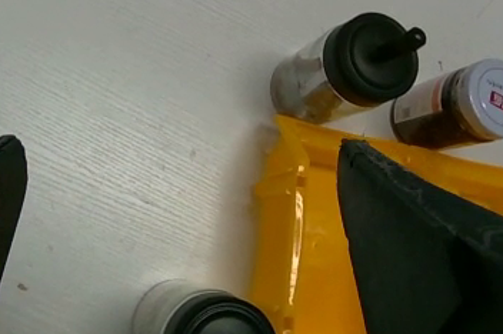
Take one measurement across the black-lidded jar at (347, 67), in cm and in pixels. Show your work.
Real size ~ 5.9 cm
Opposite edges: (329, 30), (368, 108)
Size in pixels = sqrt((368 - 329)**2 + (108 - 30)**2) = 87 px
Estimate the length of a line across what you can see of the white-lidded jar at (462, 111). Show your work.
Real size ~ 5.7 cm
Opposite edges: (449, 73), (473, 143)
Size in pixels = sqrt((473 - 449)**2 + (143 - 73)**2) = 74 px
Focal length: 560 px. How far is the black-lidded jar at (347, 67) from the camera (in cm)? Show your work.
Depth = focal length * real size / size in pixels = 560 * 5.9 / 87 = 38.0 cm
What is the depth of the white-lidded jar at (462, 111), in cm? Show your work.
Depth = focal length * real size / size in pixels = 560 * 5.7 / 74 = 43.1 cm
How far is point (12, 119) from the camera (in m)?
0.400
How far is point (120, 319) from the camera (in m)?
0.388
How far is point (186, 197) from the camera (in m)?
0.424
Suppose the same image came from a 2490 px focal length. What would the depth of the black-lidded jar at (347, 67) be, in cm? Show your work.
Depth = focal length * real size / size in pixels = 2490 * 5.9 / 87 = 168.9 cm
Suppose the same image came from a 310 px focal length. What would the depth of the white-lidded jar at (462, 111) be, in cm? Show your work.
Depth = focal length * real size / size in pixels = 310 * 5.7 / 74 = 23.9 cm
